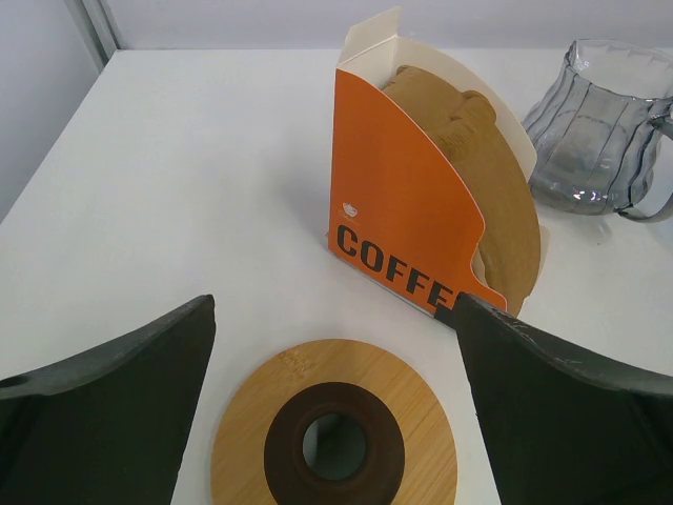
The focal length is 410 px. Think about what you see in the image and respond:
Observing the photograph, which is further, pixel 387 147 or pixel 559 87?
pixel 559 87

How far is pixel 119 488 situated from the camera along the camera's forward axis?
0.09 m

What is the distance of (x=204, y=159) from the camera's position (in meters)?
0.35

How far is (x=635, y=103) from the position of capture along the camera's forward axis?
0.792ft

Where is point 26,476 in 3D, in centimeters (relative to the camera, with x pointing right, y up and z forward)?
(-4.9, -3.4, 6.3)

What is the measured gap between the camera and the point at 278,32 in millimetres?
481

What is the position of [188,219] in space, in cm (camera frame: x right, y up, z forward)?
(-11.4, 2.7, 30.8)

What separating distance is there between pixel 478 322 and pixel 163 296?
0.688ft

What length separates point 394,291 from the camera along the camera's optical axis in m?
0.27

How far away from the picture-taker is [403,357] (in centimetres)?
24.1

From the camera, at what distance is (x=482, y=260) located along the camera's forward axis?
207 mm

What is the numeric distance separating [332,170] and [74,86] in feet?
1.25

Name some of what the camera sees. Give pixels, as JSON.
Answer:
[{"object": "round bamboo ring", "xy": [334, 426]}]

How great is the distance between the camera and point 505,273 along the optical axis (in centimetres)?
21.5

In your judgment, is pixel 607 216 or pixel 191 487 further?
pixel 607 216

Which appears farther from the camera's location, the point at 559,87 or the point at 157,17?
the point at 157,17

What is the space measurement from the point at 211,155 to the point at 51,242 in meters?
0.14

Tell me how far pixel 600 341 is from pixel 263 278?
0.21 meters
